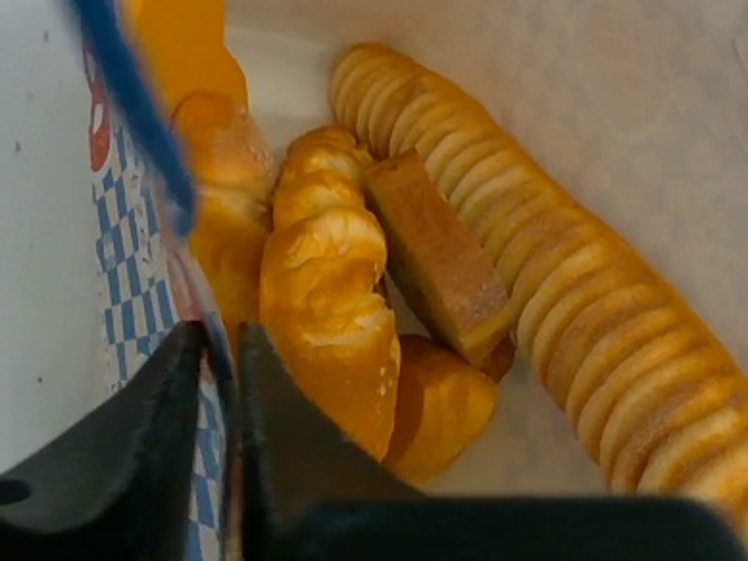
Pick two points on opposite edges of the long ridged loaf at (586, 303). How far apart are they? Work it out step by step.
Physical span ≈ 5.5 cm
Edges: (521, 352), (645, 260)
Span in pixels = √((645 - 521)² + (352 - 260)²) = 154 px
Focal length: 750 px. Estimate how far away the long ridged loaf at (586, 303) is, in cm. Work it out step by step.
Depth = focal length · physical span / span in pixels = 750 · 5.5 / 154 = 26.8 cm
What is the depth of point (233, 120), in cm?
28.9
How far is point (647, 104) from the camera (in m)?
0.273
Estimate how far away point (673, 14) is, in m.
0.252
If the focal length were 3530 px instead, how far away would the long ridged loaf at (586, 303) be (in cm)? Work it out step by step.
Depth = focal length · physical span / span in pixels = 3530 · 5.5 / 154 = 126.1 cm
